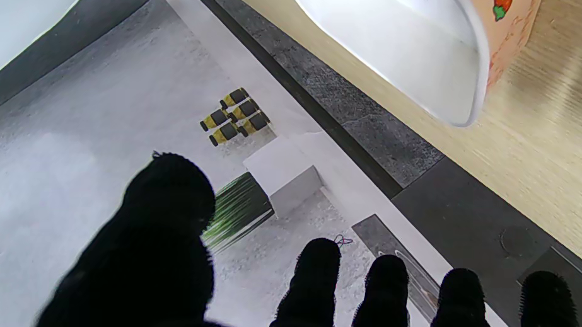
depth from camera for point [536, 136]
237 mm
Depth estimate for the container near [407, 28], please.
225 mm
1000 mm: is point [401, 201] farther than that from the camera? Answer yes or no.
no
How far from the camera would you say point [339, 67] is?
435 mm
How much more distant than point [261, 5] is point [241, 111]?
89 mm
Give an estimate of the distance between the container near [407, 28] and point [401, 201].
270 mm
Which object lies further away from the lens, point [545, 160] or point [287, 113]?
point [287, 113]
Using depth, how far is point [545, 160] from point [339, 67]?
260 mm
